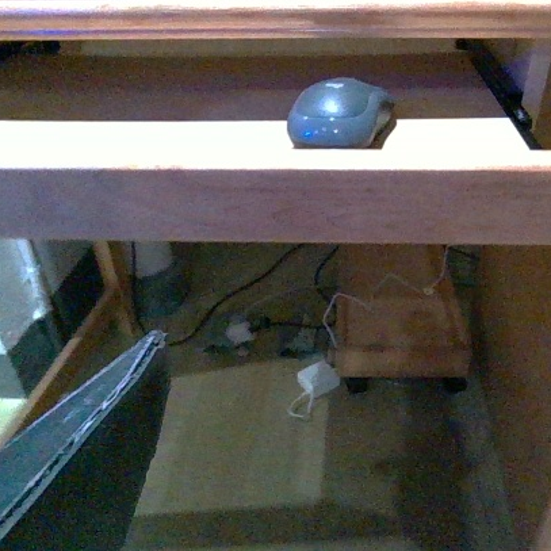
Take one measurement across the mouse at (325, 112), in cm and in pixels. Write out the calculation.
Actual span ~ 6.2 cm
Edge pixels: (290, 111), (390, 114)
Span in the image = sqrt((390 - 290)**2 + (114 - 111)**2) = 100 px
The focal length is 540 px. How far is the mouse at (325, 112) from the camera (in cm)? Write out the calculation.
Distance = focal length * actual span / span in the image = 540 * 6.2 / 100 = 33.5 cm
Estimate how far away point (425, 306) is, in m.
1.229
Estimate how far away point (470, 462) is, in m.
0.979
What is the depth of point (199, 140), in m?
0.332
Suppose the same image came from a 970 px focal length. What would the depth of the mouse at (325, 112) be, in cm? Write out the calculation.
Distance = focal length * actual span / span in the image = 970 * 6.2 / 100 = 60.1 cm
